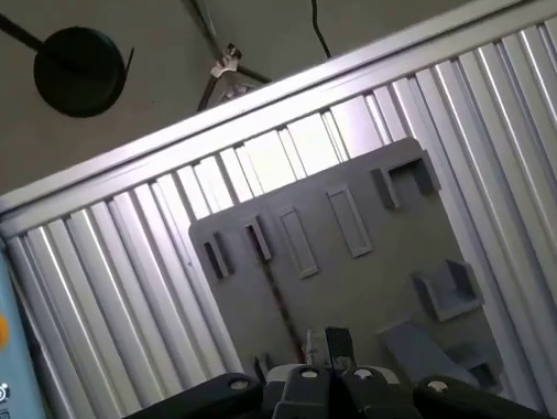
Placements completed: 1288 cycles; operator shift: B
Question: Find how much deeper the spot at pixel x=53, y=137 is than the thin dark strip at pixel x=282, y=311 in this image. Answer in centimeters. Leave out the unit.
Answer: 81.4

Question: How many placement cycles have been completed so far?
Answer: 1288 cycles

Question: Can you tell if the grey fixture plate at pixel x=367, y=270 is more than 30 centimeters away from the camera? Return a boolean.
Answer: true

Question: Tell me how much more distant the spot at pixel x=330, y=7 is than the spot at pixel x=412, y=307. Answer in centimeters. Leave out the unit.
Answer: 78.4

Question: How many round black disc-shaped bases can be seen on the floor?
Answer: There is one round black base.

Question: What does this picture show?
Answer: A gripper reaches over a grey plate with raised holders, which rests on a ribbed metal surface with stand legs on the floor beyond.

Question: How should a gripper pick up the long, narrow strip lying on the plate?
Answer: Gently, by its long edges

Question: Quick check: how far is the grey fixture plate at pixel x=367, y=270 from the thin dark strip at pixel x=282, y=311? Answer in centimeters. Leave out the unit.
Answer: 7.8

